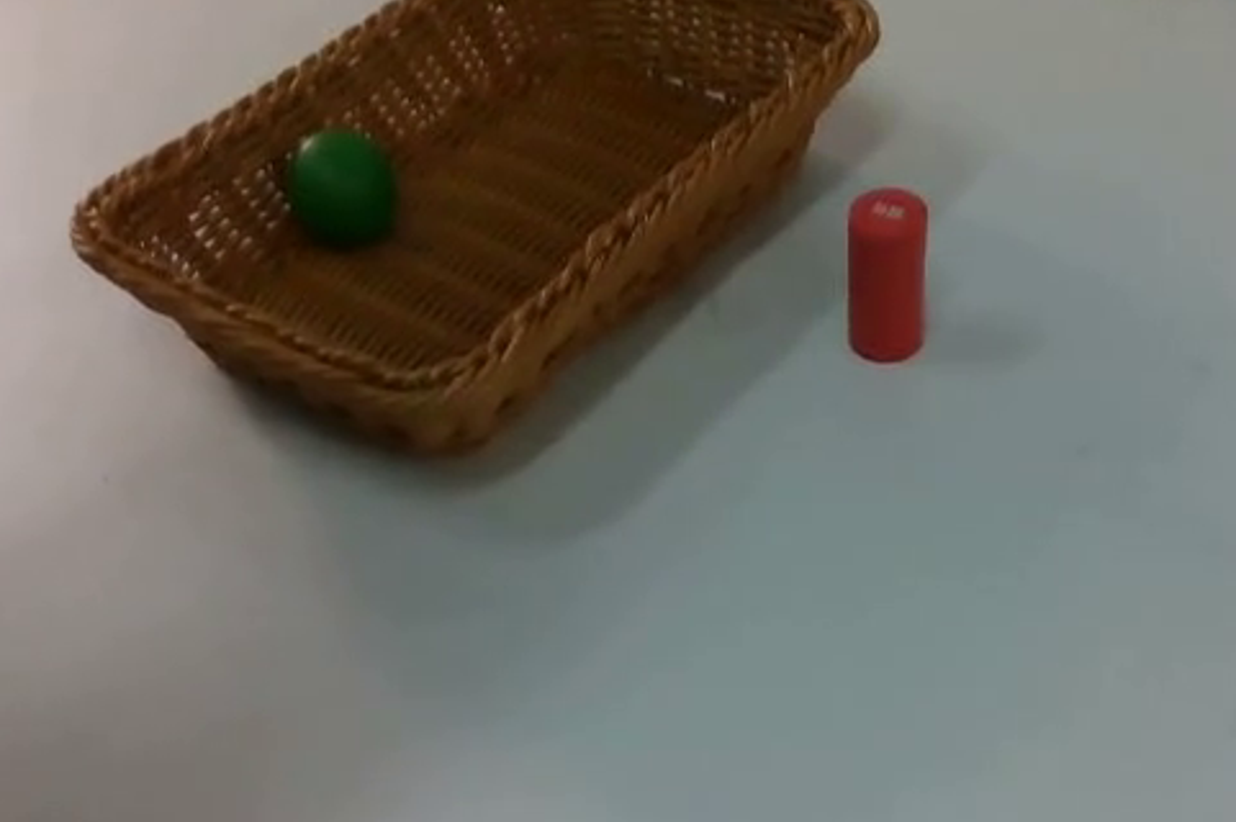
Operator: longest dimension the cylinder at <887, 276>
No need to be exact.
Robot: Estimated 67 mm.
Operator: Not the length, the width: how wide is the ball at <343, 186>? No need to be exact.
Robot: Around 44 mm, I'd say.
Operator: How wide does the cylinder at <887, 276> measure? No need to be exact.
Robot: 28 mm or so.
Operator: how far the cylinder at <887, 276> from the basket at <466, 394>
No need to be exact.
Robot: Estimated: 164 mm.
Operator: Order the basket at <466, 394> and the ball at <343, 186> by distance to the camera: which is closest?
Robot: Looks like the basket.
